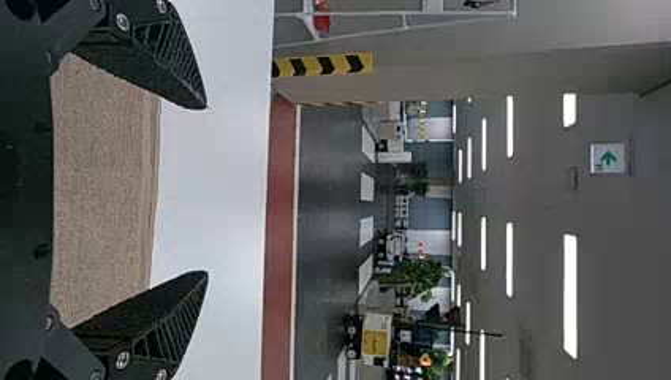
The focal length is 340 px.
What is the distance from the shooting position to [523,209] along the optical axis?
5.325 meters

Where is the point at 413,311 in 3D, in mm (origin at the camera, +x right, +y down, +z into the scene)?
(1937, 3242, 9070)

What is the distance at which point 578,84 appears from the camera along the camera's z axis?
7.824ft

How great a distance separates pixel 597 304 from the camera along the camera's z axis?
3100 millimetres

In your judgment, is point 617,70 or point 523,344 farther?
point 523,344

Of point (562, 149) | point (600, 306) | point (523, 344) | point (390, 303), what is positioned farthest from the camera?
point (390, 303)

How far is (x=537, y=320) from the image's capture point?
4635mm

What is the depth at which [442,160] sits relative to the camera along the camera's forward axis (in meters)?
9.322

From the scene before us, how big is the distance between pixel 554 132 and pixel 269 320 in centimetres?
386.5

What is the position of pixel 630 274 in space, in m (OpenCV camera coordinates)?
(2.246, 0.667, 2.636)

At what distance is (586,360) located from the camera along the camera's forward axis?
3285 mm

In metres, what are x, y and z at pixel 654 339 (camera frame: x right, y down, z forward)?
(2.189, 1.054, 2.386)

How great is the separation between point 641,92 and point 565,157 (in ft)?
4.686

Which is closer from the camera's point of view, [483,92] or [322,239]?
[483,92]

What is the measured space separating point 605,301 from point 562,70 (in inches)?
83.92

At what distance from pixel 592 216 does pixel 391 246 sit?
21.081 ft

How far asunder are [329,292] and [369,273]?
12.078ft

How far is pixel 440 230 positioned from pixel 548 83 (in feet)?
24.154

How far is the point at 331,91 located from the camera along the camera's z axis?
2.656 meters

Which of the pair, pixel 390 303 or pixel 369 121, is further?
pixel 390 303

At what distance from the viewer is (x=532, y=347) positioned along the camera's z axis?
4798 millimetres

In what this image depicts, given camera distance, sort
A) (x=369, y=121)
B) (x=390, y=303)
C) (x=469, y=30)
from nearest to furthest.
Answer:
(x=469, y=30) < (x=369, y=121) < (x=390, y=303)

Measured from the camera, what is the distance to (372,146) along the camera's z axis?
27.069 feet
